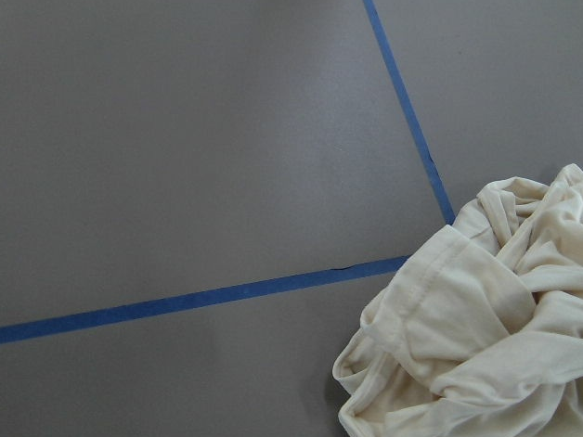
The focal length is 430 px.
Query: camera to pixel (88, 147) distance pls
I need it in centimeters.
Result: 31.4 cm
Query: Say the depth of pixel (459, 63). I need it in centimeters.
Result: 40.2 cm
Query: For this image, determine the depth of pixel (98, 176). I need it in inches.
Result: 12.1 in
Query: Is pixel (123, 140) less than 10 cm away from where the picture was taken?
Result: No
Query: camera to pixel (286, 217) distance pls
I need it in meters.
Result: 0.317 m
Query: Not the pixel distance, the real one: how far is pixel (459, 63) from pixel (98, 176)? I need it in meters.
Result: 0.329 m
